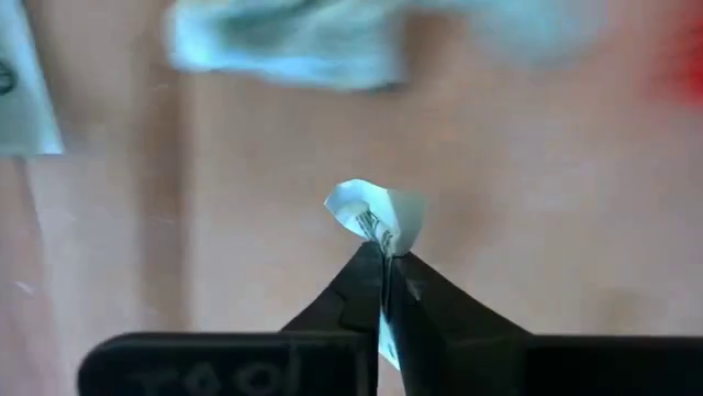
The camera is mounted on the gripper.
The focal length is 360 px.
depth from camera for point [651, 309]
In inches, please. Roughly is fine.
approx. 7 in
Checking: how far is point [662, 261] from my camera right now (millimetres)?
approx. 160 mm
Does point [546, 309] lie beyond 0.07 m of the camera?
yep
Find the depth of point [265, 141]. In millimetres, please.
approx. 108 mm
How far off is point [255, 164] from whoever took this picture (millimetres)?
approx. 110 mm
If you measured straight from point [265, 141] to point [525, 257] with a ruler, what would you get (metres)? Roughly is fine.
approx. 0.11 m
